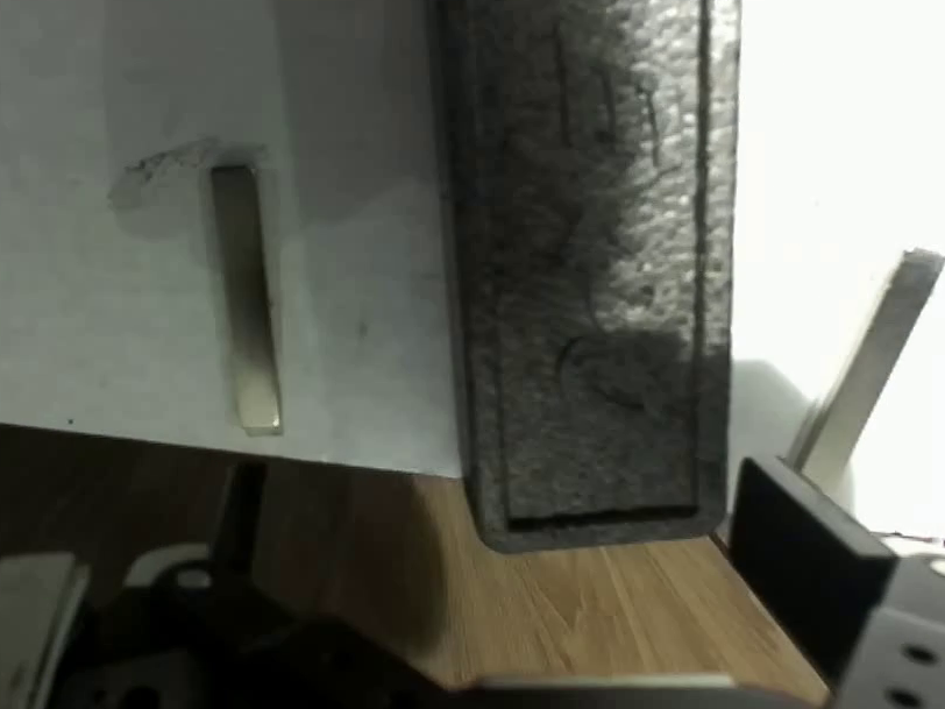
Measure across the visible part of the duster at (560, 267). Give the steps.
Actual span: about 5.1 cm
Edges: (453, 267), (732, 267)
Span in pixels = 732 - 453 = 279 px
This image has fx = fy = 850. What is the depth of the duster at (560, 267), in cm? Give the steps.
Distance = focal length * actual span / span in pixels = 850 * 5.1 / 279 = 15.5 cm
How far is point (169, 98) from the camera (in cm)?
18.3
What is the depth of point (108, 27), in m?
0.179
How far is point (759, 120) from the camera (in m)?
0.171
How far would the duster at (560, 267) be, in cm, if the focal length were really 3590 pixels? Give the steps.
Distance = focal length * actual span / span in pixels = 3590 * 5.1 / 279 = 65.6 cm
